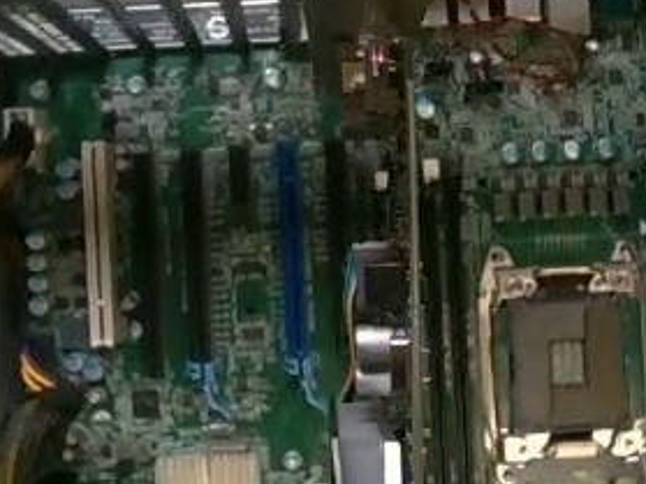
What distance is the surface at x=26, y=244 from the camera at?
A: 39cm
B: 20cm
A: 39cm
Estimate how far from the lens the surface at x=114, y=438 is.
A: 181cm
B: 39cm
C: 390cm
D: 84cm
B: 39cm
is the surface at x=630, y=348 closer than 20cm to the camera
A: Yes
B: No
B: No
